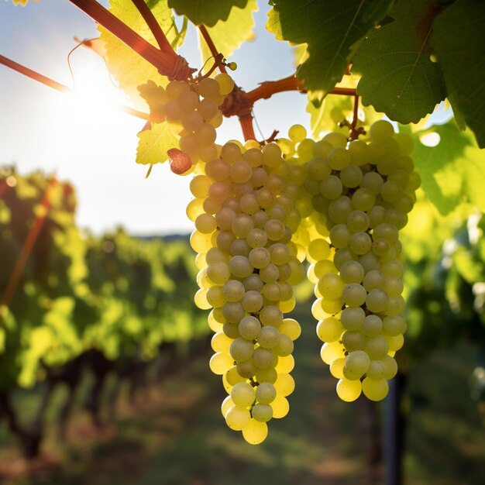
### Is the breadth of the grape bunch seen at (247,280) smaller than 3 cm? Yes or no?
no

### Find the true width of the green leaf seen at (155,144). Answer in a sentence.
That'd be about 3.1 cm.

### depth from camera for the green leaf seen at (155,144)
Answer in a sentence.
It's about 56.7 cm away.

